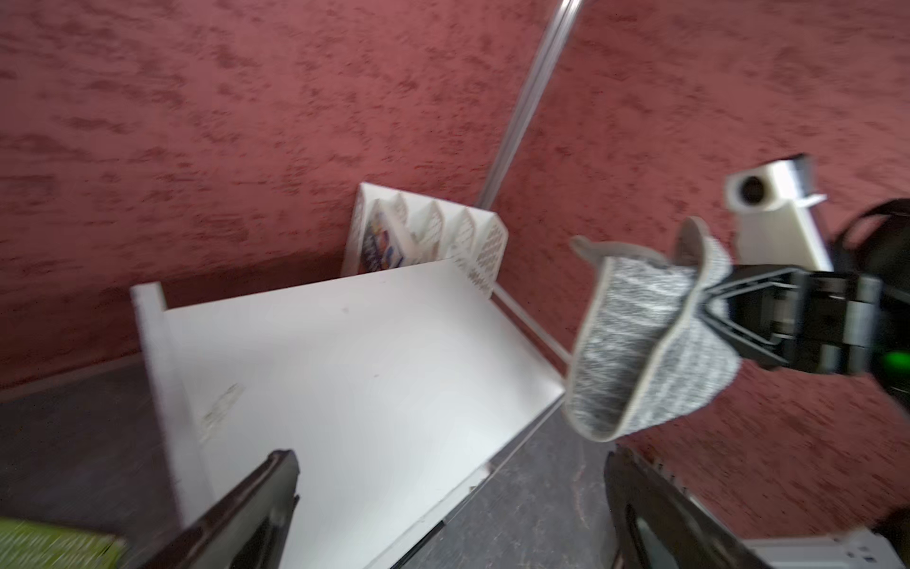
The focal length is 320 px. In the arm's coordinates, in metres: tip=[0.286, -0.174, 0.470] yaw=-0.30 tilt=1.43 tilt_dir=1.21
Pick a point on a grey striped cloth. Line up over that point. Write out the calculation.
Grey striped cloth: at (650, 344)
Where the gripper would land: below the picture
Offset right in the picture ≈ 0.138 m
Offset up in the picture ≈ 0.096 m
Picture right, in the arm's axes = (cos(yaw), sin(yaw)) = (cos(-0.30), sin(-0.30)) = (0.955, -0.296)
Picture up, in the arm's axes = (-sin(yaw), cos(yaw)) = (0.296, 0.955)
Move = offset right * picture right + offset up * picture up = 0.138 * (0.955, -0.296) + 0.096 * (0.296, 0.955) = (0.160, 0.051) m
Goal = tip + move = (0.286, -0.174) + (0.160, 0.051) = (0.446, -0.123) m
Distance to move = sqrt(0.160^2 + 0.051^2) = 0.168 m
Lined up to begin with (within 0.02 m)? 0.168 >= 0.02, so no
